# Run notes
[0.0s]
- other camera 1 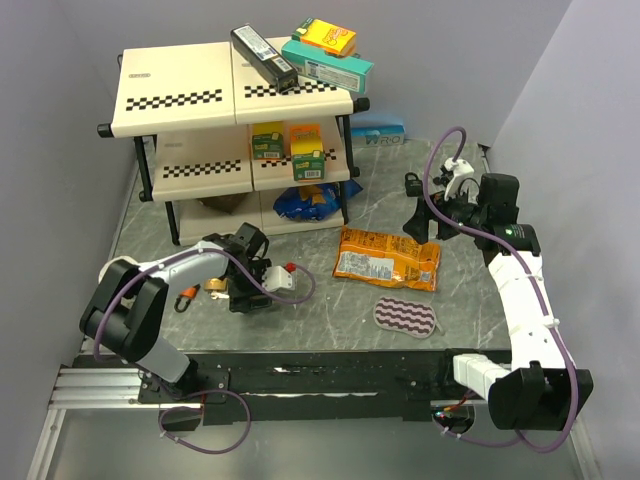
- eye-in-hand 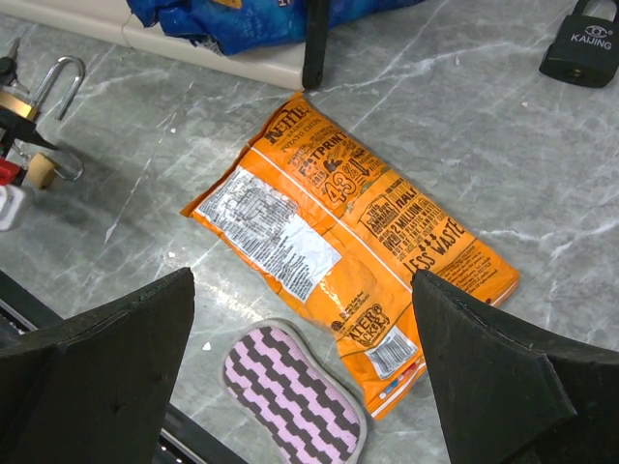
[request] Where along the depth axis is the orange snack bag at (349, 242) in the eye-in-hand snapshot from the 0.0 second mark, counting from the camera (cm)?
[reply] 33.8
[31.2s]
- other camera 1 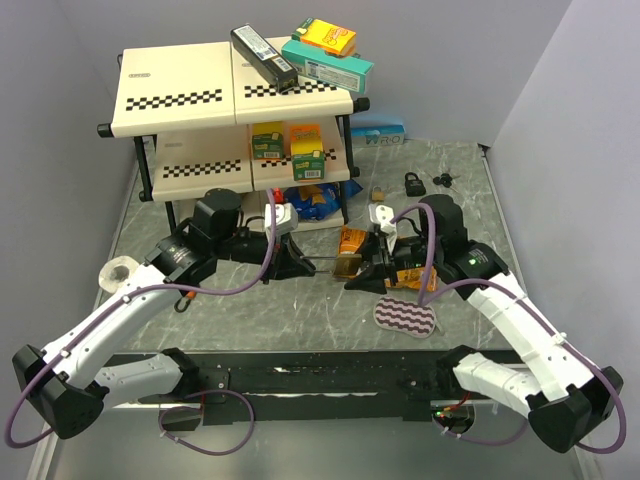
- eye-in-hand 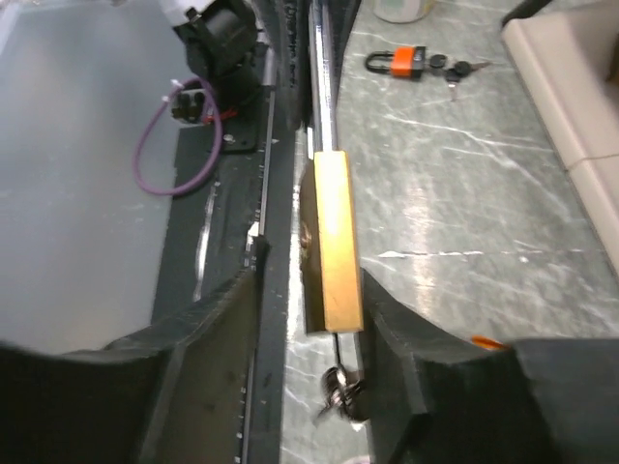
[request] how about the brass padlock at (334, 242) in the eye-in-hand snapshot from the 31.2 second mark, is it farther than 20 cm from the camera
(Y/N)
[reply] N.
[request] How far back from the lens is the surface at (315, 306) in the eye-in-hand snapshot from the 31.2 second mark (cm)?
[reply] 9.6
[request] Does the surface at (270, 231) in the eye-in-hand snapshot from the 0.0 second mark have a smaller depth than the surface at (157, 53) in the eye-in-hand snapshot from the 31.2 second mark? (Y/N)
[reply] Y.
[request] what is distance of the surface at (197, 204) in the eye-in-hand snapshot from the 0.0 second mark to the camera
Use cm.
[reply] 38.2
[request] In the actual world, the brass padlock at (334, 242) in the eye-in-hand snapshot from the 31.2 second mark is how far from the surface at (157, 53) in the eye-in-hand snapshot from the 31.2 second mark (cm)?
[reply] 65.3
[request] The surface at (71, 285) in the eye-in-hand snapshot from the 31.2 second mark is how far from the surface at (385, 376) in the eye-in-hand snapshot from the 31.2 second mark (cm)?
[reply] 49.8
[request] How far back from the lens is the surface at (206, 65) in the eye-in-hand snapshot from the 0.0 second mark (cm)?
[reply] 42.3
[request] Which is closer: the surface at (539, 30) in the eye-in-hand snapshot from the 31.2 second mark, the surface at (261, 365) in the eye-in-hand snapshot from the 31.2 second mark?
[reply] surface at (261, 365) in the eye-in-hand snapshot from the 31.2 second mark
